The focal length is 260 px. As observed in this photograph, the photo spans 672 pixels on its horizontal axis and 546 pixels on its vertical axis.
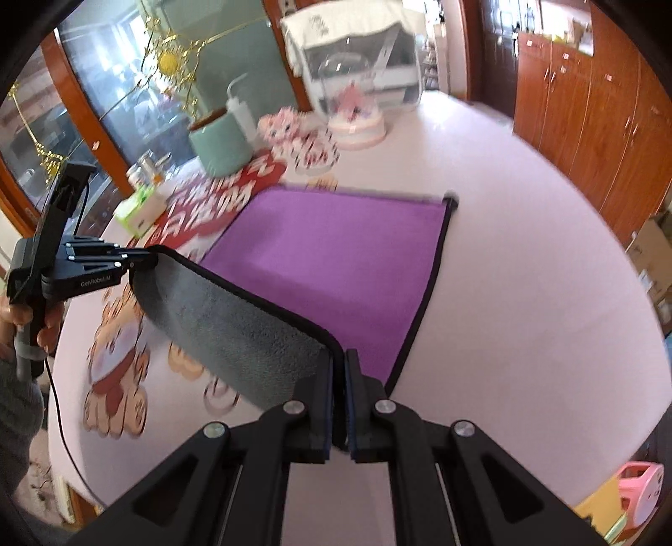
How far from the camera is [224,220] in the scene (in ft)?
1.229

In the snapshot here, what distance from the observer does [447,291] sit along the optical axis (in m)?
0.228

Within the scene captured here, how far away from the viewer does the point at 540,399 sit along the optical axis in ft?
0.495

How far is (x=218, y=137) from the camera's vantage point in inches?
15.44

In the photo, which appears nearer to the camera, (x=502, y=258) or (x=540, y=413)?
(x=540, y=413)

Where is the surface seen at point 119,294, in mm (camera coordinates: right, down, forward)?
(-408, 10, 356)

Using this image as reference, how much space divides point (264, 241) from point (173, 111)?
2.118 ft

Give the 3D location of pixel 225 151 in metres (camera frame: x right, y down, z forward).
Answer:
(-0.218, -0.269, 0.418)

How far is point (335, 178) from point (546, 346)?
35.1cm

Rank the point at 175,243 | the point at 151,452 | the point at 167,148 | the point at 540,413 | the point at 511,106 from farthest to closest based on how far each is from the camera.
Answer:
the point at 511,106 → the point at 167,148 → the point at 175,243 → the point at 151,452 → the point at 540,413

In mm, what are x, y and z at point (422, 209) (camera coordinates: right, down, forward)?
(101, -93, 282)

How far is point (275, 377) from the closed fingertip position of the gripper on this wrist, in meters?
0.061

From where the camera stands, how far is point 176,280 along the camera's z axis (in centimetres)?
22.0

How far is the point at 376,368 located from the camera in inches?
7.94

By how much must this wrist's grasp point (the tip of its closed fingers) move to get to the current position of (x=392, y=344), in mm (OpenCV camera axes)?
(46, 11, 80)

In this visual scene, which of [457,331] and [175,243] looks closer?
[457,331]

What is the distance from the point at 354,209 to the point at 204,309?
210 millimetres

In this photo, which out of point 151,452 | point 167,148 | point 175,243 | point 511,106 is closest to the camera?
point 151,452

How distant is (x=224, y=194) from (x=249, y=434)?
457mm

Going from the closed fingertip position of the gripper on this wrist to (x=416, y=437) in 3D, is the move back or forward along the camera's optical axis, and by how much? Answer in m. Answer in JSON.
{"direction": "back", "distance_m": 0.067}

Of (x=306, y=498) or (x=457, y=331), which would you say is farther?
(x=457, y=331)

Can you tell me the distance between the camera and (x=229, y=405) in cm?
21.2

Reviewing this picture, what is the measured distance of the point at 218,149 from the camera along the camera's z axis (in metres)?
0.407

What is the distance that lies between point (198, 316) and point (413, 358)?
18.8 centimetres

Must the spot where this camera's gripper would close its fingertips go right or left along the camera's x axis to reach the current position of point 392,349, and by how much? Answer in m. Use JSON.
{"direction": "right", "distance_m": 0.046}

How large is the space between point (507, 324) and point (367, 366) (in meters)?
0.134

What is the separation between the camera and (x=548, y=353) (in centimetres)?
16.9
